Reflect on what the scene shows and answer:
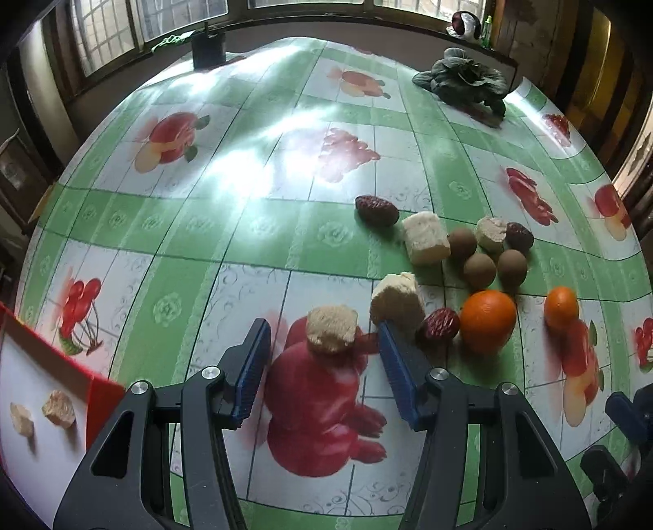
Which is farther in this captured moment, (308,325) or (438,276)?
(438,276)

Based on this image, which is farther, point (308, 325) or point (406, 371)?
point (308, 325)

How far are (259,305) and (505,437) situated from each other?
0.132 meters

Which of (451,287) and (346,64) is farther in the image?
(346,64)

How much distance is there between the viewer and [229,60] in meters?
0.282

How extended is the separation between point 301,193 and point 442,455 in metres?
0.181

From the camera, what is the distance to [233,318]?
0.135m

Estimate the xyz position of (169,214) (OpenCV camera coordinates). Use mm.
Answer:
(-127, -43, 178)

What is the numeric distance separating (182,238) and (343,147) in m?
0.162

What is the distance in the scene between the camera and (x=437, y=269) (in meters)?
0.152

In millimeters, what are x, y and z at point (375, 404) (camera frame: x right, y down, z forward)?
(26, 69, 111)

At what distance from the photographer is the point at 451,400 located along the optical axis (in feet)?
0.205

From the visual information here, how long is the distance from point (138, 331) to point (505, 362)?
9.20 inches

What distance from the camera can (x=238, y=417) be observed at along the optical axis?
66mm

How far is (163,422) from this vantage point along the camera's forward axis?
62mm

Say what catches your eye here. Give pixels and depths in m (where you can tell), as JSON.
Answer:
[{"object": "dark leafy vegetable", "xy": [465, 82], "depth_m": 0.276}, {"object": "tan chunk", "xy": [332, 334], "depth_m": 0.118}, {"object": "red tray", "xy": [102, 391]}, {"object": "red date", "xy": [439, 328], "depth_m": 0.117}, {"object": "black pot", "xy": [209, 51]}, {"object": "pale chunk", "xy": [398, 304], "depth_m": 0.119}]

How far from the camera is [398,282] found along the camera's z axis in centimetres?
11.9

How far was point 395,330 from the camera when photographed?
4.25 inches
